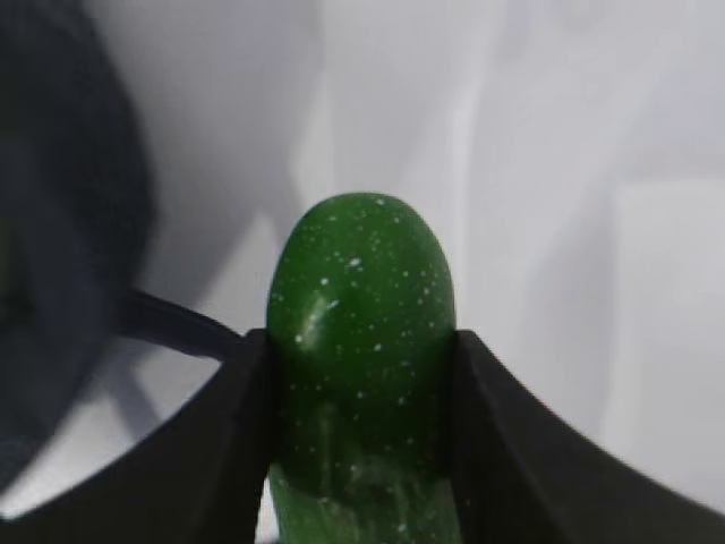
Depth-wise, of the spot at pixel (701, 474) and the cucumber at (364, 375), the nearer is the cucumber at (364, 375).
